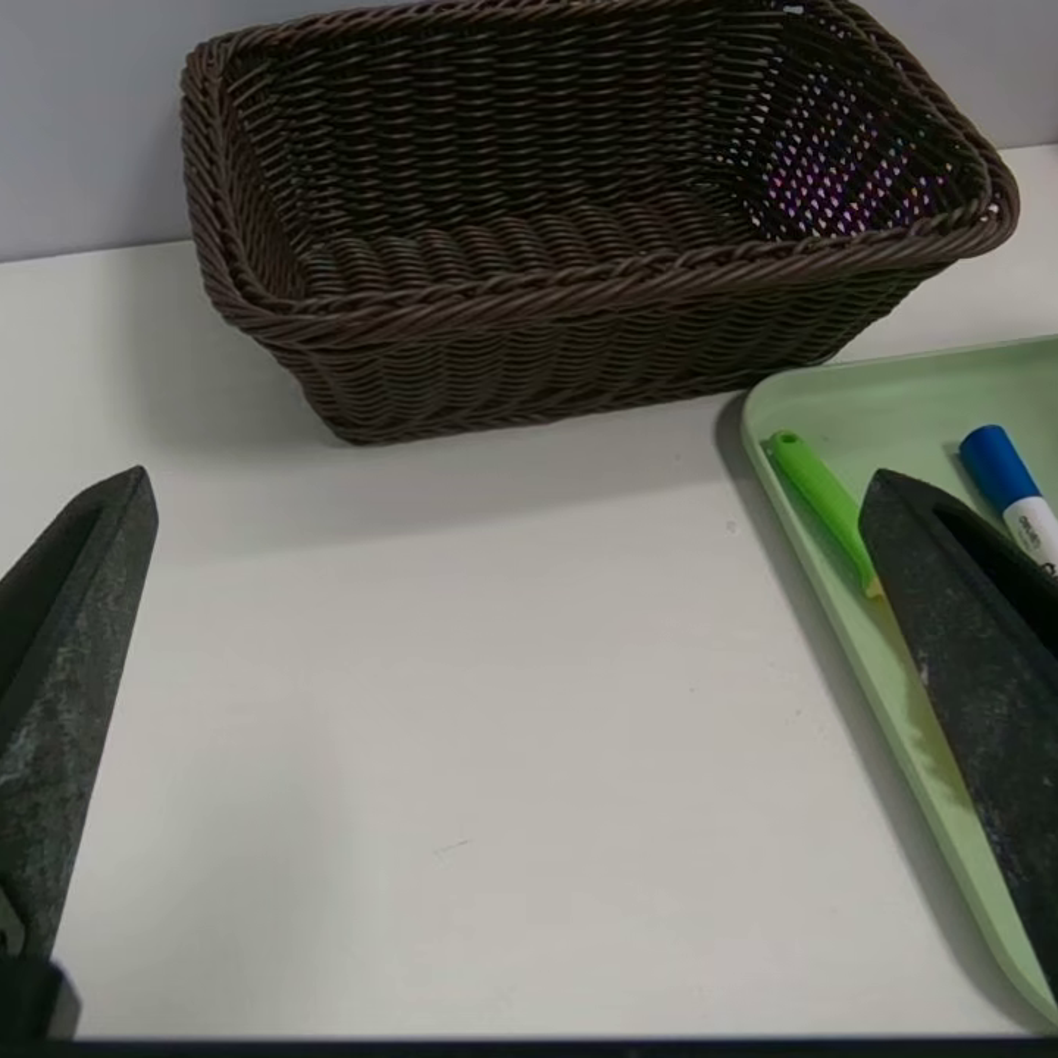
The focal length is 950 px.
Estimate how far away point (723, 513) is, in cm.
37.6
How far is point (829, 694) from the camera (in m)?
0.329
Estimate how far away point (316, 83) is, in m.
0.426
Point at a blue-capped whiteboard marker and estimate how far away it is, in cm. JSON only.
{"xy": [991, 457], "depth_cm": 37.0}
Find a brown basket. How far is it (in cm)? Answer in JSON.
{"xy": [566, 207], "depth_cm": 48.6}
